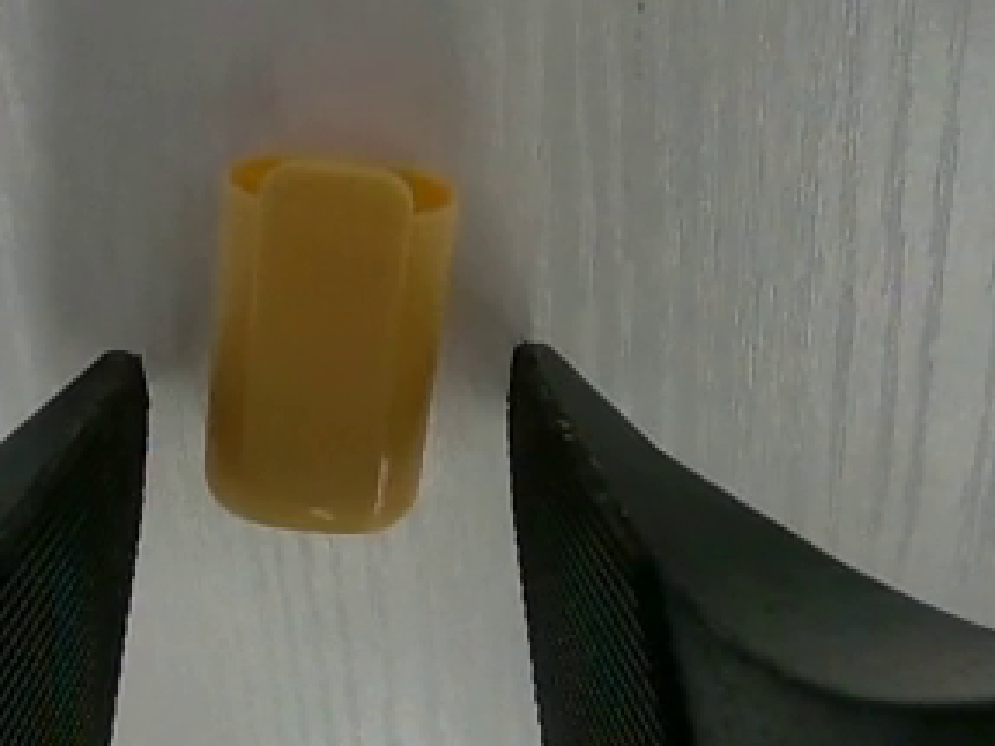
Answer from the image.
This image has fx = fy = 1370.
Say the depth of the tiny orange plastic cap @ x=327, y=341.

139 mm, roughly.

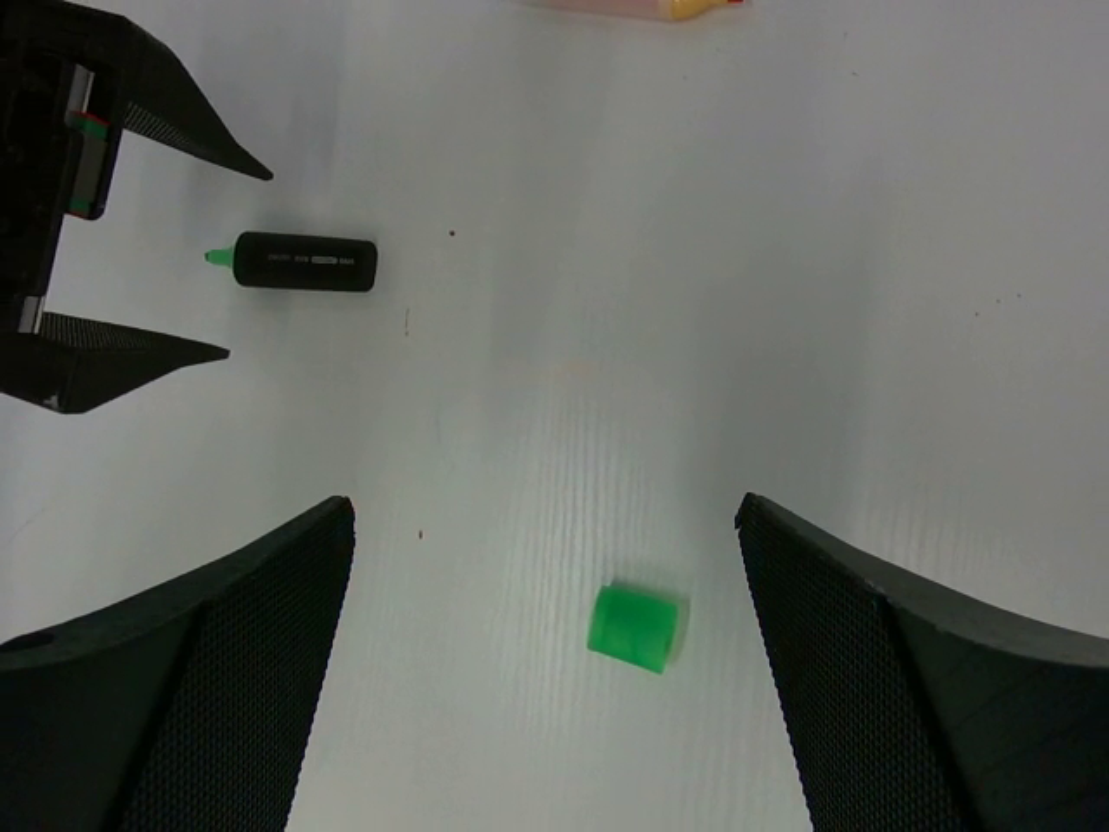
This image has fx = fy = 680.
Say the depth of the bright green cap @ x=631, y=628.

260 mm, roughly.

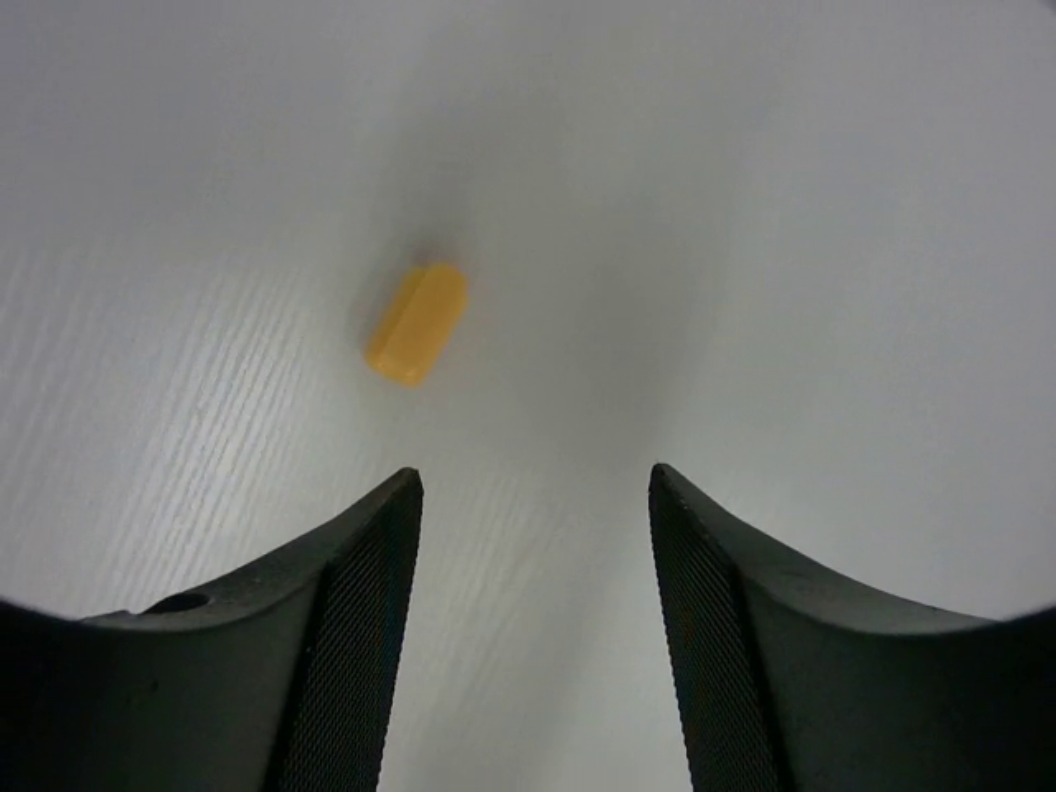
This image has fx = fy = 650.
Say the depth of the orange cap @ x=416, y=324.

225 mm, roughly.

